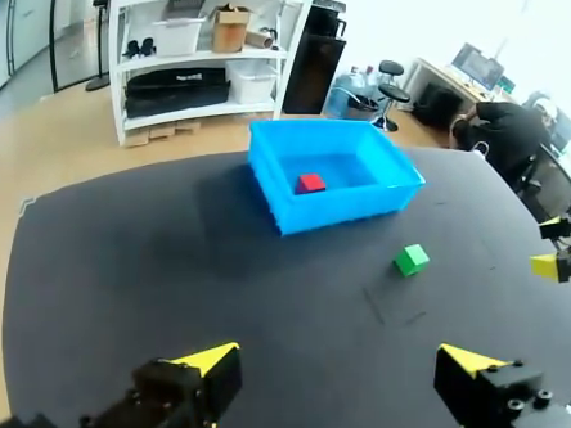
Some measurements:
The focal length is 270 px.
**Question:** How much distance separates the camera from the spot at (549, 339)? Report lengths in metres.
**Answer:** 0.275m or so.

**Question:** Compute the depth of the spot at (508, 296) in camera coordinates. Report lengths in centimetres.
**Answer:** I'd say 33.4cm.

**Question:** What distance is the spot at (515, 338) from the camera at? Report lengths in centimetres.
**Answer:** I'd say 27.6cm.

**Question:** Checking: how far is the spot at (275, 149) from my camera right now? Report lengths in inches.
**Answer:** Approximately 16.8in.

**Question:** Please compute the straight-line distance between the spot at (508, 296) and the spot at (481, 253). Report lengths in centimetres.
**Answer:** Around 9.6cm, point to point.

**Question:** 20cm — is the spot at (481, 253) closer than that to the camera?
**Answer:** nope

